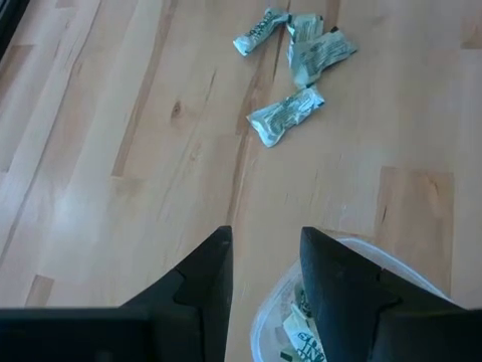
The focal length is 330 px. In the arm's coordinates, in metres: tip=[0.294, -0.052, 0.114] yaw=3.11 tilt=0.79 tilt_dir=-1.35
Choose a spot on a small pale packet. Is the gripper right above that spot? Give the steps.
Small pale packet: at (271, 120)
Where the gripper would land: (297, 281)
Error right in the image ≈ -0.009 m
Error up in the image ≈ 0.116 m
Image right, in the arm's axes = (cos(yaw), sin(yaw)) = (cos(3.11), sin(3.11)) = (-1.000, 0.032)
Image up, in the arm's axes = (-sin(yaw), cos(yaw)) = (-0.032, -1.000)
Move = error right × image right + error up × image up = -0.009 × (-1.000, 0.032) + 0.116 × (-0.032, -1.000) = (0.005, -0.116) m
Goal = tip + move = (0.294, -0.052) + (0.005, -0.116) = (0.299, -0.168) m
Distance to move = √(0.005² + (-0.116)²) = 0.116 m
Lined up (within 0.02 m)? 0.116 ≥ 0.02, so no
